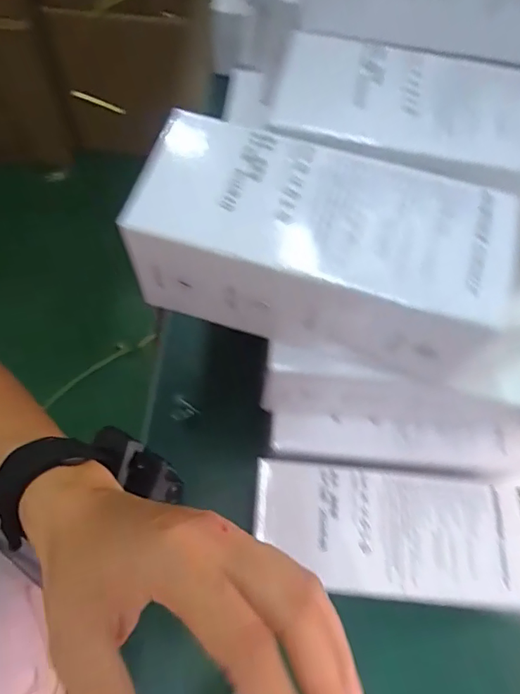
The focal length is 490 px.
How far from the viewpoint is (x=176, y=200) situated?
0.691 feet

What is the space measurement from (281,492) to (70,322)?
105.5 centimetres

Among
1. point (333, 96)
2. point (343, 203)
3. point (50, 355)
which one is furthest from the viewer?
point (50, 355)

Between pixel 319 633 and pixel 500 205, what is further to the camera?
pixel 500 205

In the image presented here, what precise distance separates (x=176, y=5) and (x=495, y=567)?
122.9 centimetres

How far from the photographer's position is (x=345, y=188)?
0.220m

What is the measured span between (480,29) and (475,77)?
2.0 cm

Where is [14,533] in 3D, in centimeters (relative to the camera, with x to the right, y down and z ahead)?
(-13.1, 9.9, 25.4)

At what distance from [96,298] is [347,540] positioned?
42.11 inches

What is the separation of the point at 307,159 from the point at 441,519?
0.729 ft

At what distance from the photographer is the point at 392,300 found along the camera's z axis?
19.8 cm

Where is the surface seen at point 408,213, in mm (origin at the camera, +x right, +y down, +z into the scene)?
(64, -57, 216)

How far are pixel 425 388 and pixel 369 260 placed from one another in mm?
96

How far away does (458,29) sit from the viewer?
248 millimetres

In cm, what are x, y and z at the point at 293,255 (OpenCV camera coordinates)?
(1.4, -3.8, 20.5)

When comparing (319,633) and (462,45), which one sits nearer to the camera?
(319,633)

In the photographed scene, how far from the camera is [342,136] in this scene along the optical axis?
0.234 meters

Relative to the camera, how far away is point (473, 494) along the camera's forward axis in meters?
0.309

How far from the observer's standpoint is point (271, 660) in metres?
0.166

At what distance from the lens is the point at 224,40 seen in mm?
509

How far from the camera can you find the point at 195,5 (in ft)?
3.573

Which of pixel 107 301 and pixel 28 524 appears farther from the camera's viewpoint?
pixel 107 301

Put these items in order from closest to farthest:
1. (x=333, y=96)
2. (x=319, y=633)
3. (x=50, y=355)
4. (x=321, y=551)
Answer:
(x=319, y=633)
(x=333, y=96)
(x=321, y=551)
(x=50, y=355)
